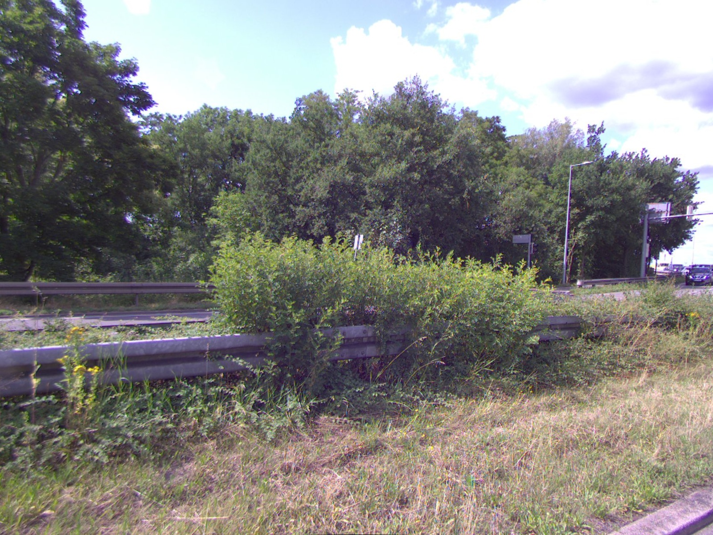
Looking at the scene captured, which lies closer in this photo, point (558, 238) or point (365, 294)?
point (365, 294)

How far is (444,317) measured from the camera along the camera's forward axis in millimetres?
4954

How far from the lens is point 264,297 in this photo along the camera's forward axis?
3.57 meters

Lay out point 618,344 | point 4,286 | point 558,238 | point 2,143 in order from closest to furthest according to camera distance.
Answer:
point 618,344 → point 4,286 → point 2,143 → point 558,238

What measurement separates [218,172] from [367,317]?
136 feet

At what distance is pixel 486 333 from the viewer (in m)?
4.52

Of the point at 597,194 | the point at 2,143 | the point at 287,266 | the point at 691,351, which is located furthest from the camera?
the point at 597,194

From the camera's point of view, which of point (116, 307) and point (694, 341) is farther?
point (116, 307)

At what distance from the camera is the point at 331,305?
385cm

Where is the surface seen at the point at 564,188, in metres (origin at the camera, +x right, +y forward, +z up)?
(16.31, 34.27, 5.95)

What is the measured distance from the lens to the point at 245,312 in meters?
3.57

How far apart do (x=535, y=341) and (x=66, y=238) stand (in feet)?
52.8

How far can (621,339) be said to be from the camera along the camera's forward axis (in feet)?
20.1

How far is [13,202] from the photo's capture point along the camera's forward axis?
536 inches

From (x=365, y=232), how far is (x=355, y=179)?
404 cm

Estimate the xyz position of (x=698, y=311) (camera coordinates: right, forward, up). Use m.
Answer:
(5.52, 7.05, -0.68)

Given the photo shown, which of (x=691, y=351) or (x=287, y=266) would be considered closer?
(x=287, y=266)

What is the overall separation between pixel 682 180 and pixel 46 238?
5819 cm

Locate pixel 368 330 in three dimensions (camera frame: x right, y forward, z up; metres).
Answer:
(0.11, 4.13, -0.57)

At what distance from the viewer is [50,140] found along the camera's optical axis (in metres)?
12.7

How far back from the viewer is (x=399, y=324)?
4.19 m

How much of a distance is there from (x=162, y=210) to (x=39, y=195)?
65.2ft

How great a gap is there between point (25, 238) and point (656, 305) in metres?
16.7
